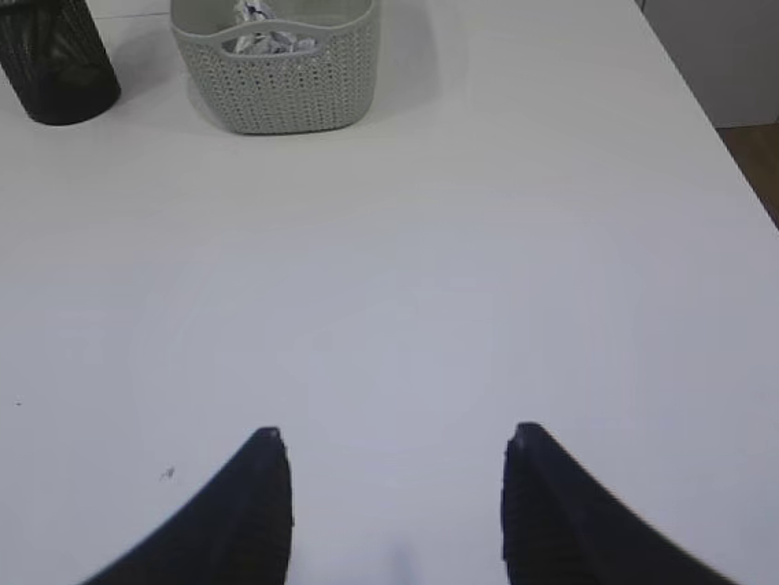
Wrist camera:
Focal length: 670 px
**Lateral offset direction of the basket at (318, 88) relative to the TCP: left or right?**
Left.

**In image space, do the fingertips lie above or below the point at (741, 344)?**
Below.

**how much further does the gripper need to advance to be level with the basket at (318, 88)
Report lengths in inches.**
16.7 in.

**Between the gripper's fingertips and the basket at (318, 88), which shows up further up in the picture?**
The basket at (318, 88).

